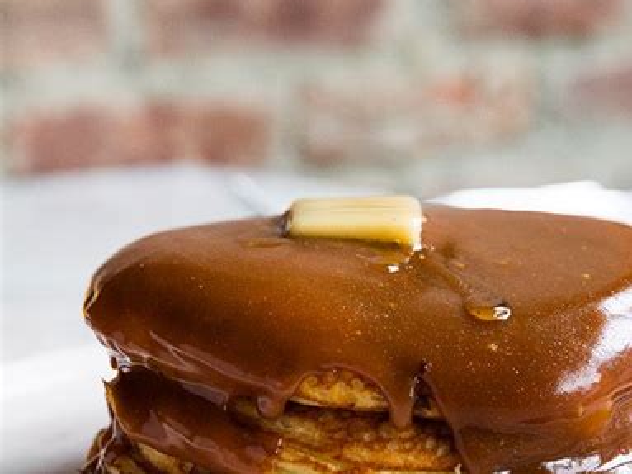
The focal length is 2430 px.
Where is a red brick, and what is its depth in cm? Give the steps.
Pixel: (136, 134)
Edge pixels: (10, 141), (264, 131)
Size in pixels = √((264 − 10)² + (141 − 131)²) = 254 px
True size ≈ 20.5 cm
Distance = focal length × true size ÷ size in pixels = 2430 × 20.5 ÷ 254 = 196.1 cm
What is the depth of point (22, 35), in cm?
185.2
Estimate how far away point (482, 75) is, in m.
2.100
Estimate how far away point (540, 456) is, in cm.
86.7
